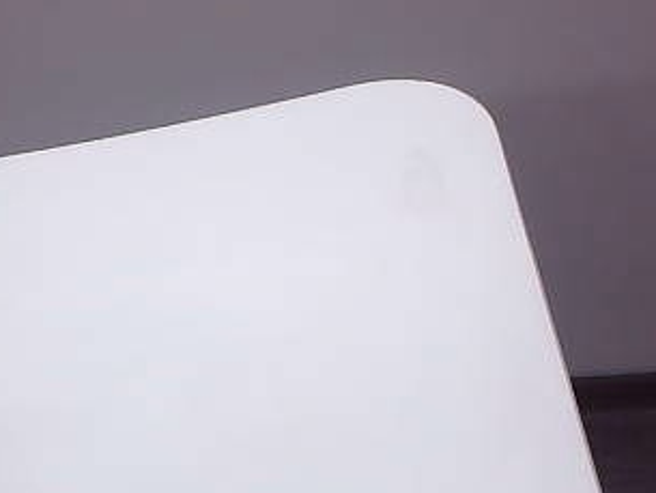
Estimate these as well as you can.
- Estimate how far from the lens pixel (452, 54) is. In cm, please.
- It's roughly 81 centimeters from the lens.
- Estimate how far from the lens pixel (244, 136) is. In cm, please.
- It's roughly 47 centimeters from the lens.
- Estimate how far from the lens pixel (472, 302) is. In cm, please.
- It's roughly 37 centimeters from the lens.
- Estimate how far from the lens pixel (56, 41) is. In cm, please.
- It's roughly 79 centimeters from the lens.
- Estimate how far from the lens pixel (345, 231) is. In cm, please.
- It's roughly 41 centimeters from the lens.
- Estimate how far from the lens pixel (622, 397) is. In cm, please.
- It's roughly 120 centimeters from the lens.
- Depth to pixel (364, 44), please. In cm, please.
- The camera is 80 centimeters from pixel (364, 44).
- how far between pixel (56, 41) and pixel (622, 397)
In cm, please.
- I'd say 78 centimeters.
